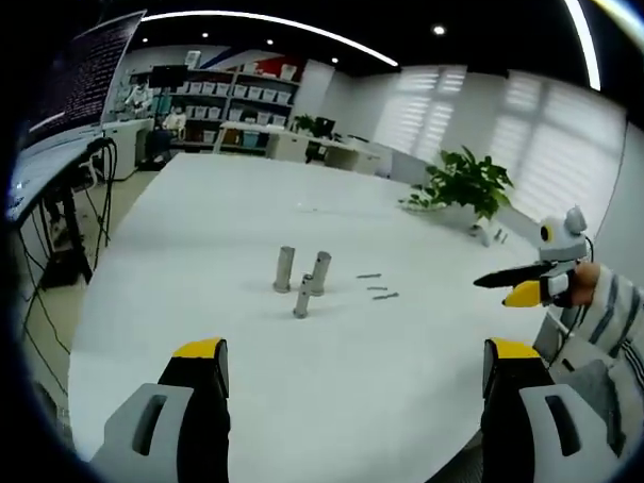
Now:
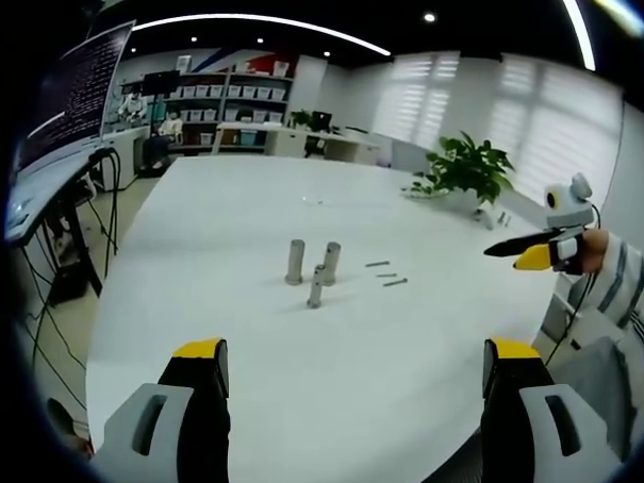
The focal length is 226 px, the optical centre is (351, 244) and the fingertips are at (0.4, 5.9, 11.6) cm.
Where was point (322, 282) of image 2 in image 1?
[310, 292]
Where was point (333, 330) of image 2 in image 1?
[323, 339]
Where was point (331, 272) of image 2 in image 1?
[320, 283]
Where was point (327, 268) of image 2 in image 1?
[315, 278]
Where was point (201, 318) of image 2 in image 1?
[189, 318]
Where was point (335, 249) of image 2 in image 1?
[325, 259]
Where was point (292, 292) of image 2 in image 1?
[279, 299]
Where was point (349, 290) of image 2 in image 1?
[338, 302]
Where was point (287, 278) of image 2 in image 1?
[275, 285]
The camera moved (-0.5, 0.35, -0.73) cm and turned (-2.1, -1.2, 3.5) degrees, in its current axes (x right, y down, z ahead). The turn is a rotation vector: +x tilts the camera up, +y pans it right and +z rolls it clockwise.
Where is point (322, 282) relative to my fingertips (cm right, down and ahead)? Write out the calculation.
Same point in image 1: (310, 292)
Lens distortion: small
With the camera's turn undone = (310, 292) rotated by (2.1, 1.2, -3.5) degrees = (318, 285)
Disparity in x = 318 - 322 = -4 px, too small to triangulate
Depth ≈ 26.7 cm
Right of the camera = (x - centre x) * depth / focal length = (322 - 351) * 26.7 / 226 = -3.4 cm
Down from the camera = (y - centre y) * depth / focal length = (282 - 244) * 26.7 / 226 = 4.5 cm
From the fingertips = (right, down, depth) - fingertips = (-3.4, 4.5, 26.7) - (0.4, 5.9, 11.6) = (-3.8, -1.4, 15.1) cm
Is that point where the fingertips would close? no
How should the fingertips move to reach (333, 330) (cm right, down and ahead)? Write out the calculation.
Same point in image 1: (323, 339)
Lens distortion: small
With the camera's turn undone = (323, 339) rotated by (2.1, 1.2, -3.5) degrees = (334, 331)
Disparity in x = 334 - 333 = 1 px, too small to triangulate
Depth ≈ 26.1 cm
Right of the camera ≈ -2.2 cm
Down from the camera ≈ 10.5 cm
From the fingertips = (right, down, depth) - fingertips = (-2.2, 10.5, 26.1) - (0.4, 5.9, 11.6) = (-2.6, 4.6, 14.5) cm
Is that point where the fingertips would close? no
